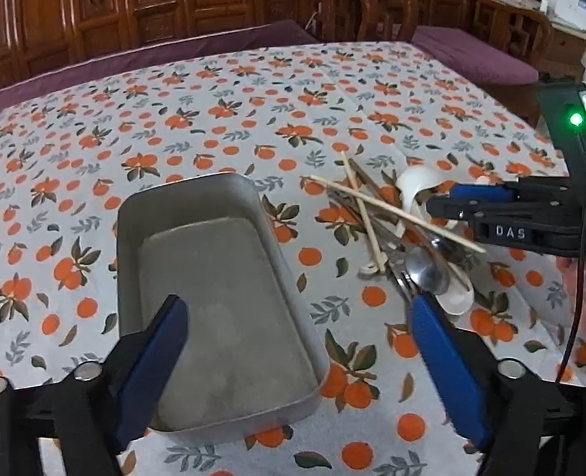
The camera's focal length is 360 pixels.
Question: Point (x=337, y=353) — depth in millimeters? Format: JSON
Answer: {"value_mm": 255}

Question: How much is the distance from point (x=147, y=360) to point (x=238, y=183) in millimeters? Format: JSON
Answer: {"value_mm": 242}

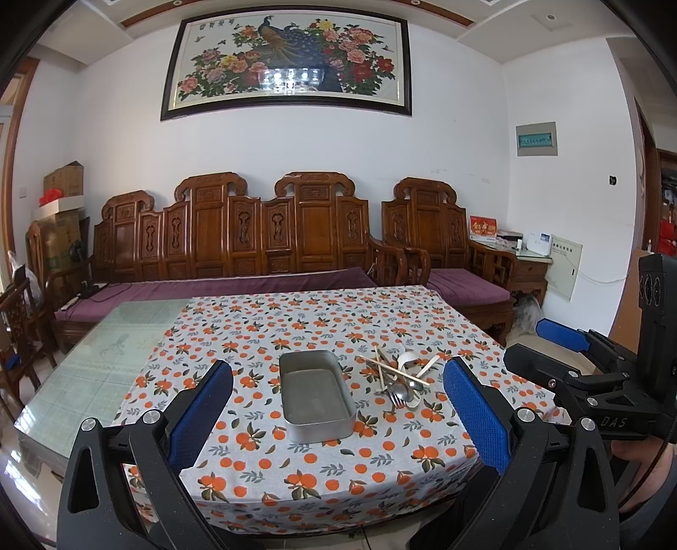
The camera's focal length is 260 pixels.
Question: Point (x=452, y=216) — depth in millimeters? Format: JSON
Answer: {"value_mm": 1785}

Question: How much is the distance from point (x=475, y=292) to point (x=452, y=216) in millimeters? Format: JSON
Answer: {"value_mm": 758}

